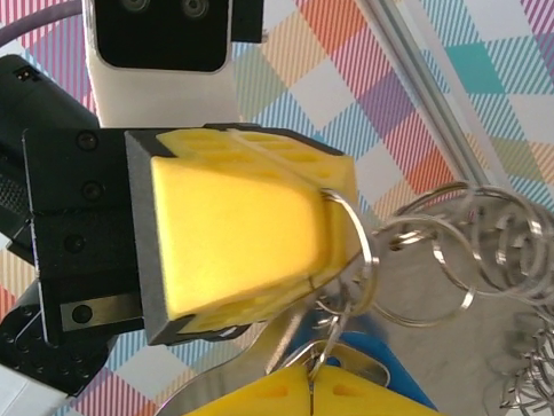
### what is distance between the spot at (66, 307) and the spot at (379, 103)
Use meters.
About 0.719 m, straight-line.

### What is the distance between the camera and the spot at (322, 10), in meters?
It's roughly 0.717 m from the lens.

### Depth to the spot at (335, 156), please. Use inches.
Looks like 4.4 in.

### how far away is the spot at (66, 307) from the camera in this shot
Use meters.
It's about 0.141 m away.

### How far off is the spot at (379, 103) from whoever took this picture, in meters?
Estimated at 0.783 m.

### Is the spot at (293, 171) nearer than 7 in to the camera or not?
Yes

